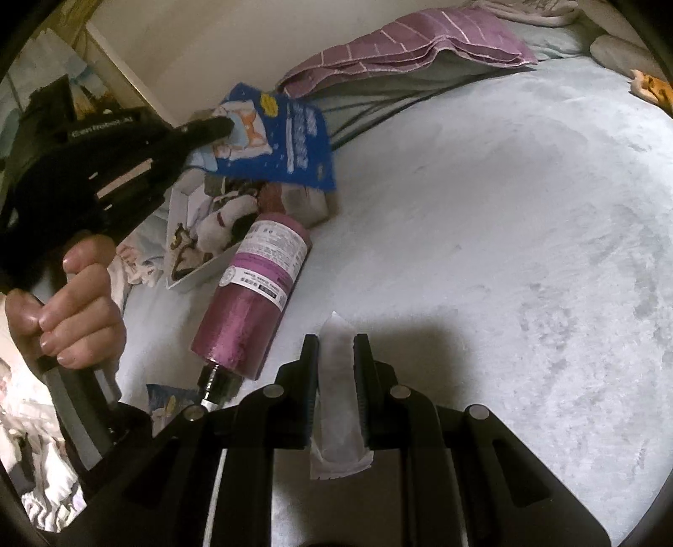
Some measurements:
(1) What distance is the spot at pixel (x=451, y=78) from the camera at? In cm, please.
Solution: It's roughly 29.8 cm from the lens.
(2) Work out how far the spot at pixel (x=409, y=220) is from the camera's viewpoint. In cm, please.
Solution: I'd say 18.7 cm.
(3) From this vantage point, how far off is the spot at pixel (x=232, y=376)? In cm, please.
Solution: Somewhere near 16.9 cm.
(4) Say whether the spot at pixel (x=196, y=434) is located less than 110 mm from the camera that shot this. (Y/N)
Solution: Y
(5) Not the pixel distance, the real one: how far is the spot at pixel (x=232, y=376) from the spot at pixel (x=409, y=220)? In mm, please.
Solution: Around 175 mm.
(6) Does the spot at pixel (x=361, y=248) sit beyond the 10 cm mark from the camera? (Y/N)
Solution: Y
